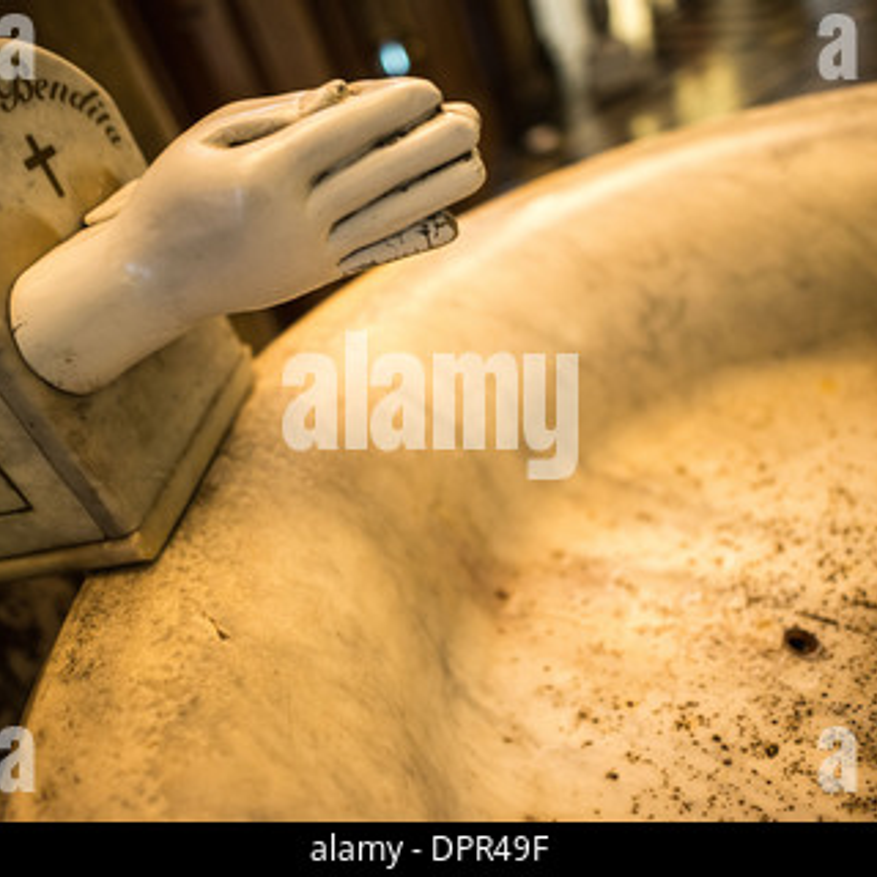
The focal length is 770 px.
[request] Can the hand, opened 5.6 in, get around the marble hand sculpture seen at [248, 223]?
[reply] yes
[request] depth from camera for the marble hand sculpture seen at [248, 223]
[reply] approximately 305 mm
